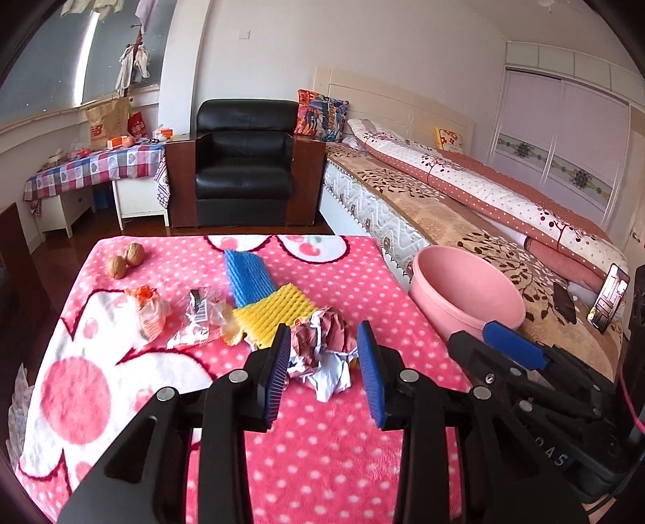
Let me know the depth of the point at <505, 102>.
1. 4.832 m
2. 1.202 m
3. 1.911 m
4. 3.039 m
3. 1.911 m
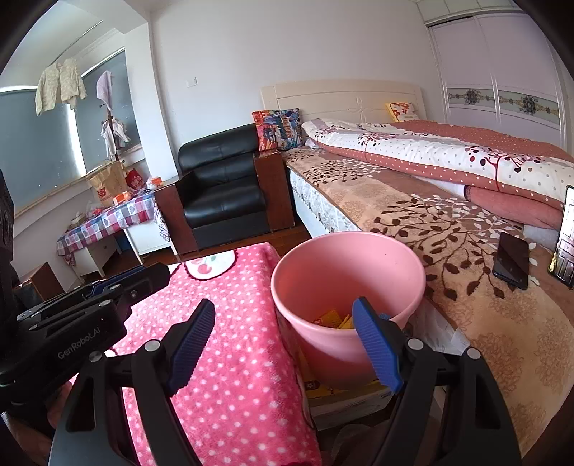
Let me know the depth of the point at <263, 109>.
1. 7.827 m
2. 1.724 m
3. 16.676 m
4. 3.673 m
2. 1.724 m
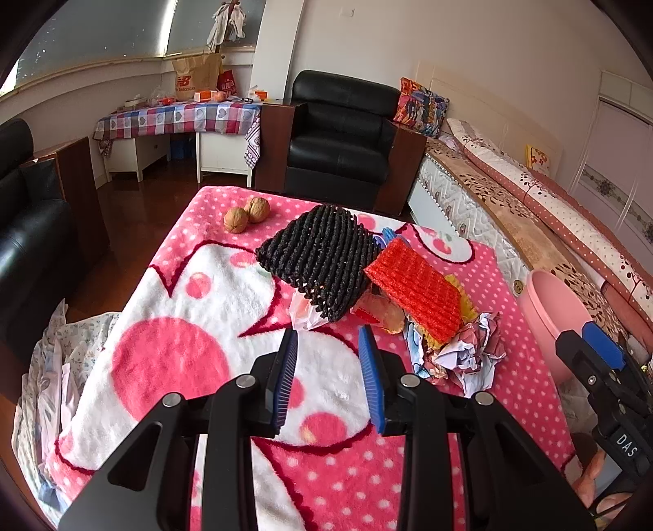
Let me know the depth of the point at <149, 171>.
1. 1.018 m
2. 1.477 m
2. 1.477 m
